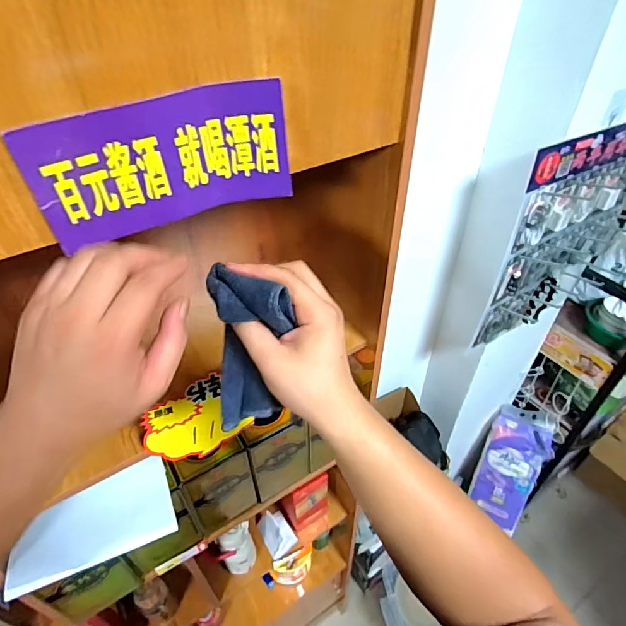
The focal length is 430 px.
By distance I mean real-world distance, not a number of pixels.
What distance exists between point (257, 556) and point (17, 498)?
0.972m

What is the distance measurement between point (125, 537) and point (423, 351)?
105.6cm

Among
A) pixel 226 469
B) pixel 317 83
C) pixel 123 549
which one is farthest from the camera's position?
pixel 226 469

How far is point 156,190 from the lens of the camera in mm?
354

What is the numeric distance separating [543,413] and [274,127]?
167.2 centimetres

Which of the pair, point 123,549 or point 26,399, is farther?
point 123,549

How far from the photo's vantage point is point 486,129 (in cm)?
98.0

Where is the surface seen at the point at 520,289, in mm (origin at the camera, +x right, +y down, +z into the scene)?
(532, -59, 1113)

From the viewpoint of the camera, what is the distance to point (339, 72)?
38.7cm

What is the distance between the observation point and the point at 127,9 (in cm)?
28.0

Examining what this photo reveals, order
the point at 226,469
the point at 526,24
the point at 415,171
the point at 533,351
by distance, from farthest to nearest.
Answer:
the point at 533,351 → the point at 415,171 → the point at 526,24 → the point at 226,469

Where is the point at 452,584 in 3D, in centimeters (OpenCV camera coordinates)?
(11.6, 22.5, 36.1)

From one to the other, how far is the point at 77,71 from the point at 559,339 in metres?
1.583

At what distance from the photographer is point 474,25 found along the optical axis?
88.9cm

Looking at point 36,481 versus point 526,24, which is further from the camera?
point 526,24

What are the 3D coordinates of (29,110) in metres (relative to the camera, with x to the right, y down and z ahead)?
(-0.185, -0.132, 0.282)

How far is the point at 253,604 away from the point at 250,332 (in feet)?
4.289

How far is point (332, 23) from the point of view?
1.174ft

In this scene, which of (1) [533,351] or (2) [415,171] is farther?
(1) [533,351]

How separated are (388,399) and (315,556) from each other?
57.6cm

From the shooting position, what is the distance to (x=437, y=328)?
140.0 centimetres

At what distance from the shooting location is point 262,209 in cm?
75.3

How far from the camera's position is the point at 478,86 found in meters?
0.947
